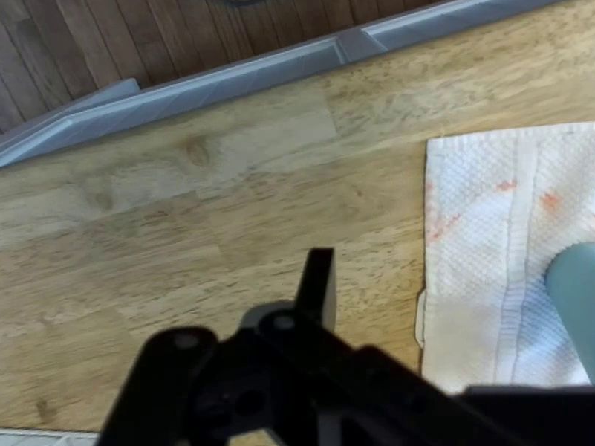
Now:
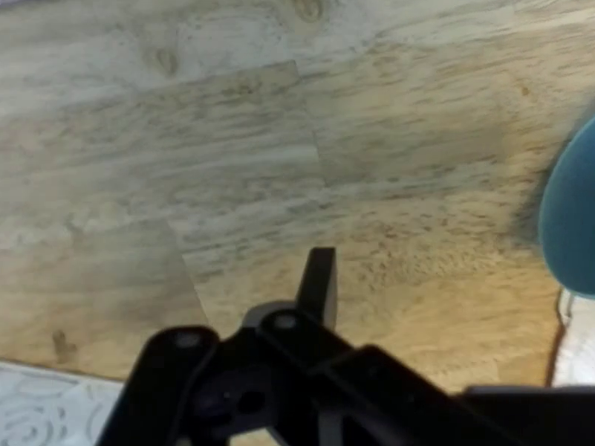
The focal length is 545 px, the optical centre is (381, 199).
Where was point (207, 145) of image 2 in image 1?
[140, 253]
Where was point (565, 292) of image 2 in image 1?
[418, 324]
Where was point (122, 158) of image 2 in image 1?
[78, 269]
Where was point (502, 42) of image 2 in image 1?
[337, 165]
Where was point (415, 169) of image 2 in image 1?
[292, 252]
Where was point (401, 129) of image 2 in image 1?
[277, 227]
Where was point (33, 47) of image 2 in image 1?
[6, 201]
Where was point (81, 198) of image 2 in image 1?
[50, 300]
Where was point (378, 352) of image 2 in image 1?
on the gripper
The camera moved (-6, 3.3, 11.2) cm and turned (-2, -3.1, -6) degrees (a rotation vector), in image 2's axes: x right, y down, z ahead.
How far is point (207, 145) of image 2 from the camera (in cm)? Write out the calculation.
In image 1: (140, 253)
Lens distortion: small
With the camera's turn undone = (140, 253) rotated by (2, 3.1, 6) degrees = (172, 210)
Parallax in y = 210 - 145 = 65 px
Pixels from centre = 210 - 199 = 11 px
Depth = (focal length × move down - pixels from centre × move ahead) / parallax = (545 × 3.3 - 11 × 11.2) / 65 = (1798.5 - 123.2) / 65 = 1675.3 / 65 = 25.8 cm
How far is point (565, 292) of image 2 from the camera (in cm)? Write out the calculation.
In image 1: (418, 324)
Lens distortion: small
With the camera's turn undone = (418, 324) rotated by (2, 3.1, 6) degrees = (435, 309)
Parallax in x = 435 - 565 = -130 px
Pixels from centre = 435 - 381 = 54 px
Depth = (focal length × move right - pixels from centre × move ahead) / parallax = (545 × (-6) - 54 × 11.2) / (-130) = (-3270 - 604.8) / (-130) = -3874.8 / (-130) = 29.8 cm
